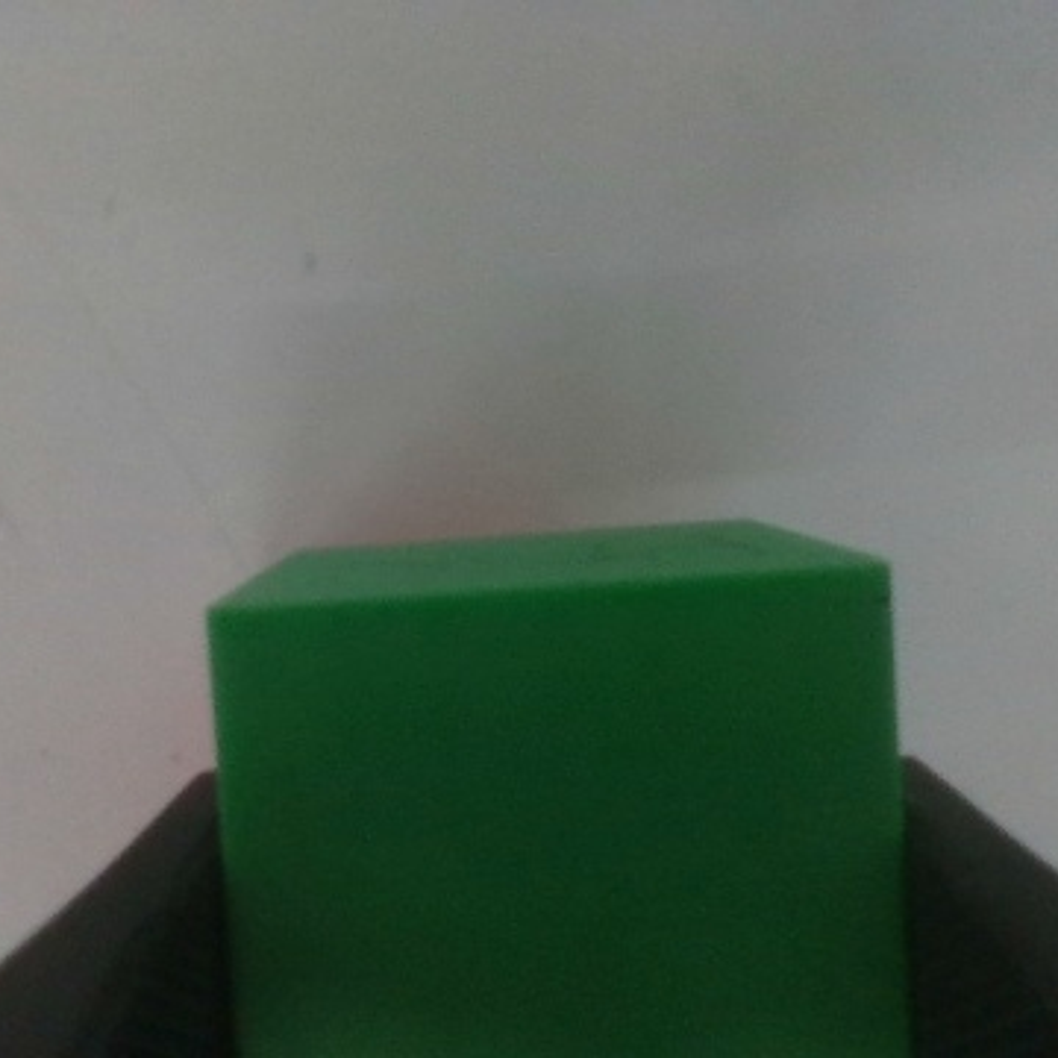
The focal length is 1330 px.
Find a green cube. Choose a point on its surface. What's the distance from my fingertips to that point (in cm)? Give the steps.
Where the fingertips would meet: at (560, 876), depth ≈ 11.9 cm
Green cube: at (559, 780), depth ≈ 10.9 cm
Ahead = object depth − fingertip depth = 10.9 − 11.9 = -1.0 cm
Right of the fingertips ≈ 0.0 cm
Down from the fingertips ≈ -1.1 cm
Straight-line distance = √(ahead² + right² + down²) = √((-1.0)² + 0.0² + (-1.1)²) = 1.5 cm
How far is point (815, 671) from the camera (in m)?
0.11
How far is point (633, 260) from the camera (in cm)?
21.4
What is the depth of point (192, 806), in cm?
11.0
